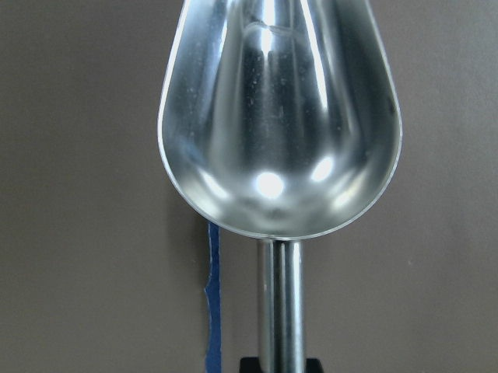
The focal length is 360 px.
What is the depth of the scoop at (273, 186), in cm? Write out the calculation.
Physical span ~ 7.8 cm
Endpoints: (175, 186), (386, 186)
Span in pixels = 386 - 175 = 211 px
Distance from the camera = focal length * physical span / span in pixels = 360 * 7.8 / 211 = 13.3 cm
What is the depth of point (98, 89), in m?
0.213
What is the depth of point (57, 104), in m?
0.212
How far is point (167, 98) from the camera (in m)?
0.136
